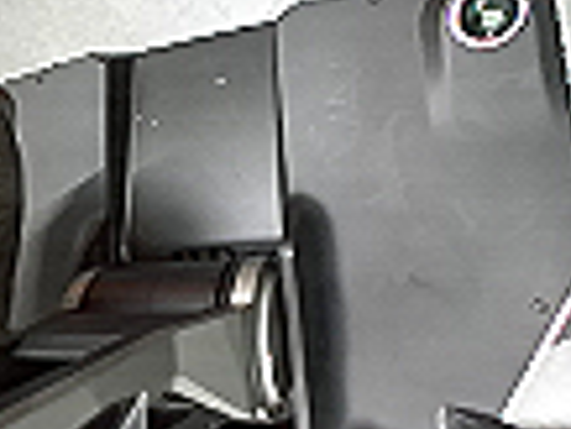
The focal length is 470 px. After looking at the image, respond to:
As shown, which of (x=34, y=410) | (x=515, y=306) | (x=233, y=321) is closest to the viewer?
(x=34, y=410)

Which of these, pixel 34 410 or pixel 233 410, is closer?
pixel 34 410

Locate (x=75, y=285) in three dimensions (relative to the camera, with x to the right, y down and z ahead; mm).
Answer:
(-158, 54, 344)

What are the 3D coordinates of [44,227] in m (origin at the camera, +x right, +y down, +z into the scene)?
(-0.257, 0.014, 0.479)

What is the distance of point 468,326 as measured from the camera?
37.8 cm

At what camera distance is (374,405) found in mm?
380

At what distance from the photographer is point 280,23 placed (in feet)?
1.47

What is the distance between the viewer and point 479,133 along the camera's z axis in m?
0.39

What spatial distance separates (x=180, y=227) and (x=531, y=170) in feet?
1.03

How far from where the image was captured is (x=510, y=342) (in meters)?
0.37

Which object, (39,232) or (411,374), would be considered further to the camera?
(39,232)

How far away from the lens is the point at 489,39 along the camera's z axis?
1.282 feet

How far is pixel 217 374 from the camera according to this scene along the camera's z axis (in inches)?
11.35

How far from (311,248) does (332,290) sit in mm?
38

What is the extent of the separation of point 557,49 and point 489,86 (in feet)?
0.17

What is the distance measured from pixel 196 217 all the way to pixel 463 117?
0.857ft

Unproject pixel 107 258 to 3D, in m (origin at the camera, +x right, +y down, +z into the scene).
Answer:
(-0.185, 0.047, 0.476)

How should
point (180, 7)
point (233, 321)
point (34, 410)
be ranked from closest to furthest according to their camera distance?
point (34, 410) → point (233, 321) → point (180, 7)

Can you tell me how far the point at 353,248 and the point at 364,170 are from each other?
0.07 meters

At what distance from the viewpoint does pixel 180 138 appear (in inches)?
20.00

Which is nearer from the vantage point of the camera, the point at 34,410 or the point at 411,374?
the point at 34,410

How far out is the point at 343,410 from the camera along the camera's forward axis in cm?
38.2

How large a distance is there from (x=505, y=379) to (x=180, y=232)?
1.011 feet
